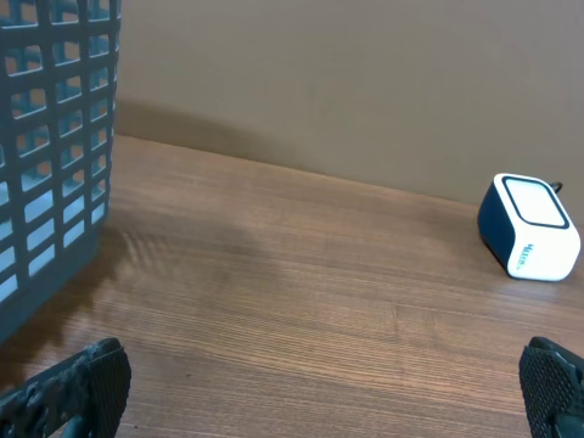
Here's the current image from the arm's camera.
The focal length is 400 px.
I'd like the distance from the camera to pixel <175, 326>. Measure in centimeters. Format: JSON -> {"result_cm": 32.0}
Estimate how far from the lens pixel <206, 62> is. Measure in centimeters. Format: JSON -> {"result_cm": 57.0}
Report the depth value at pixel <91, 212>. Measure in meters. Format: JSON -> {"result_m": 0.339}
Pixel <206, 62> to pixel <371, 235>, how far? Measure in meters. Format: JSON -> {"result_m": 0.337}
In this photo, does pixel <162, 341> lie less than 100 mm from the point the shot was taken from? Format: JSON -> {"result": false}
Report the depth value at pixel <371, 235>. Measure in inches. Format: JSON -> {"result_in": 19.2}
